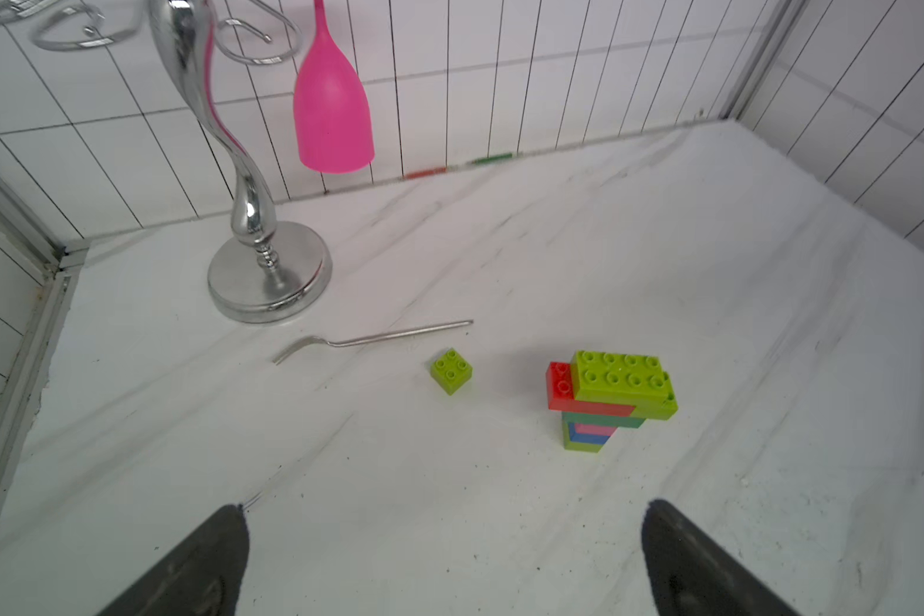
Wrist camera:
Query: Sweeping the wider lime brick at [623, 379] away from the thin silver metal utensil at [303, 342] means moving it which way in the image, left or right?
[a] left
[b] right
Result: b
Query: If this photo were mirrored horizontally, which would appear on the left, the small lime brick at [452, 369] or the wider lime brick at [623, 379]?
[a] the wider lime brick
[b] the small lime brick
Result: a
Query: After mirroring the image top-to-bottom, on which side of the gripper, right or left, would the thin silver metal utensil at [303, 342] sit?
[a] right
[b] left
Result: b
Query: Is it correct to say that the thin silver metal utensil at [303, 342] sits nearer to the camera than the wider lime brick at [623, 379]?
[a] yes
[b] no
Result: b
